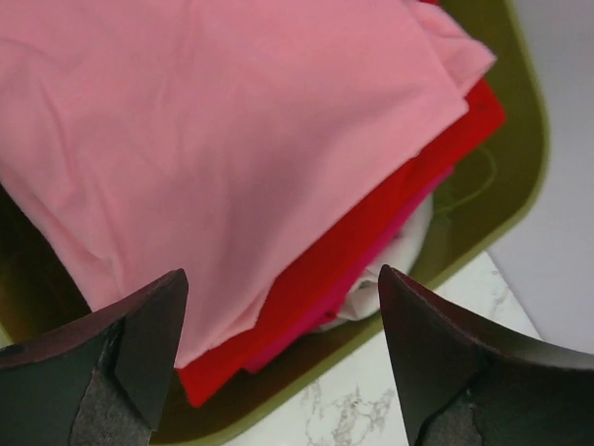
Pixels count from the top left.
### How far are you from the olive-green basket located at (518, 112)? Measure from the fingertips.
Approximately 26.6 centimeters.

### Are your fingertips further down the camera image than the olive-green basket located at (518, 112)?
Yes.

